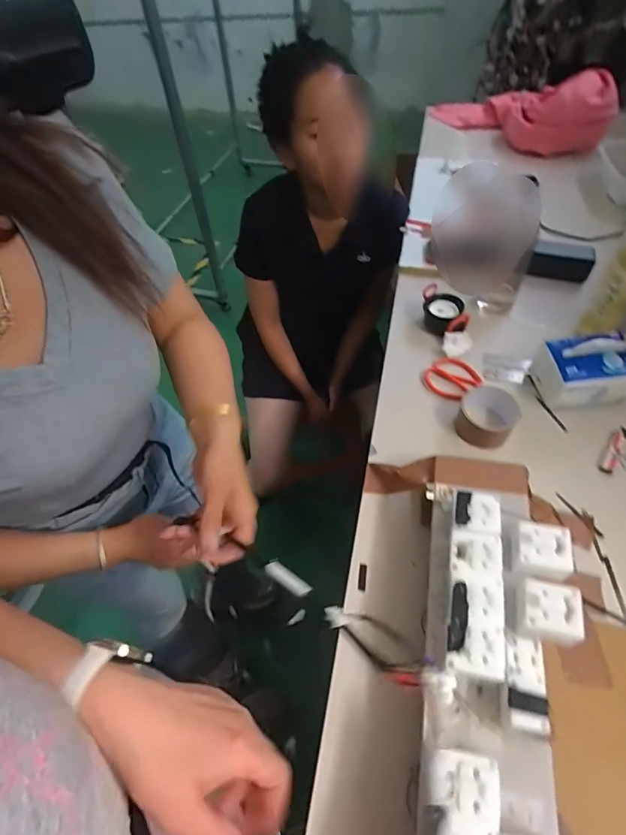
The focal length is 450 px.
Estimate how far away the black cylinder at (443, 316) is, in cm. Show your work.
Edges: (441, 293), (441, 336)
Actual size ≈ 7.9 cm
Size in pixels = 336 - 293 = 43 px
Depth = focal length * actual size / size in pixels = 450 * 7.9 / 43 = 82.7 cm
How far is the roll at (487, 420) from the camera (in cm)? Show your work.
Edges: (504, 390), (468, 444)
Actual size ≈ 9.8 cm
Size in pixels = sqrt((504 - 468)^2 + (444 - 390)^2) = 65 px
Depth = focal length * actual size / size in pixels = 450 * 9.8 / 65 = 67.8 cm
